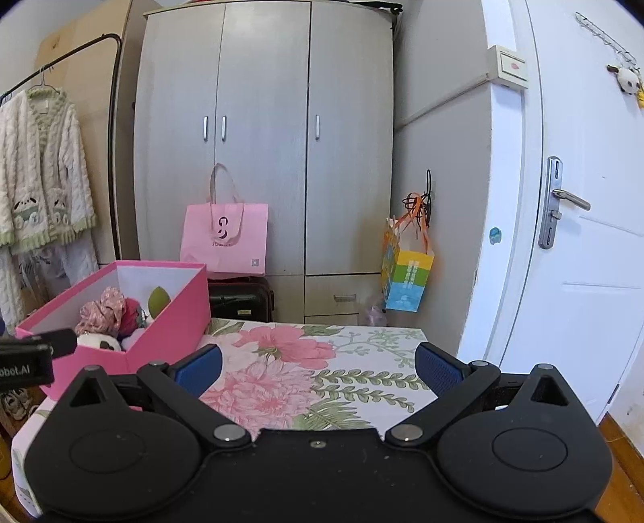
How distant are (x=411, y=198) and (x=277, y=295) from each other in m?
0.68

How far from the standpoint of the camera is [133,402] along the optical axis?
0.246ft

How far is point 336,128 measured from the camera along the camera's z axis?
41.28 inches

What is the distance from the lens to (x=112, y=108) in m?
0.70

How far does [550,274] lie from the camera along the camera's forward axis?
0.58 meters

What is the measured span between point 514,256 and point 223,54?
1.19 meters

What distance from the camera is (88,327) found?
1.050ft

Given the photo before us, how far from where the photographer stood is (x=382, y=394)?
367mm

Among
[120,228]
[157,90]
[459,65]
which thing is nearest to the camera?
[459,65]

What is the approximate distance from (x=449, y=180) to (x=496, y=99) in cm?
27.7

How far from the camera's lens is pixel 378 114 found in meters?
1.05

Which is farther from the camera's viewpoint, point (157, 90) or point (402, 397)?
point (157, 90)

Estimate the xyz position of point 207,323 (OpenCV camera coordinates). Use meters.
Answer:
(-0.197, 0.080, 0.512)

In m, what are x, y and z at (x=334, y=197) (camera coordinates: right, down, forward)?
(0.065, -0.315, 1.141)

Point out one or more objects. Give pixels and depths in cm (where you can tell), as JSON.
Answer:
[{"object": "box", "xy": [161, 334], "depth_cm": 31.7}, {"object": "colourful bag", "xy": [407, 277], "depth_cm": 81.7}, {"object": "white door", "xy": [584, 241]}]

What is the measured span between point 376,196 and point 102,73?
1.42 metres

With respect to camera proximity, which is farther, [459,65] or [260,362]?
[459,65]

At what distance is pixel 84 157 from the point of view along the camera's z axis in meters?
0.99
